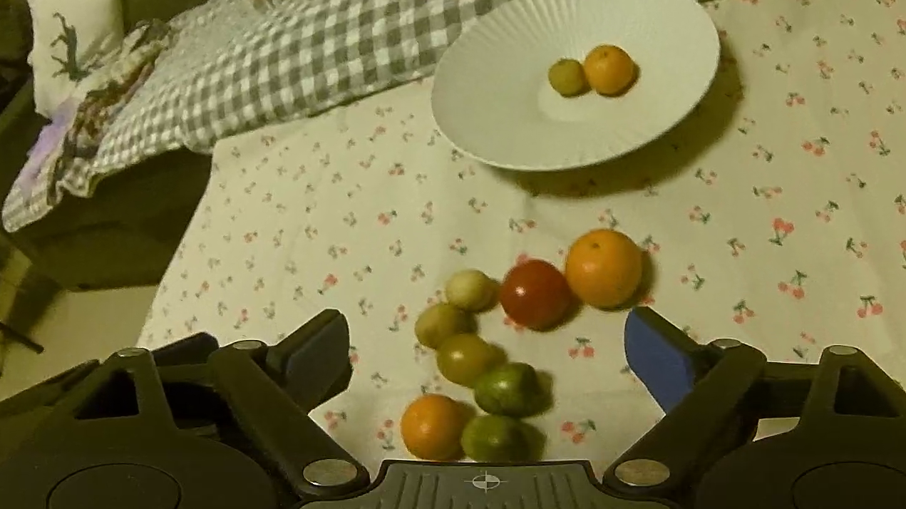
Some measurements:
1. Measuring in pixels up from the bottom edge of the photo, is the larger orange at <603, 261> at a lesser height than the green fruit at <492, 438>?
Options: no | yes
no
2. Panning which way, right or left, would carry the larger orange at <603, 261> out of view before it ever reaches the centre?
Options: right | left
left
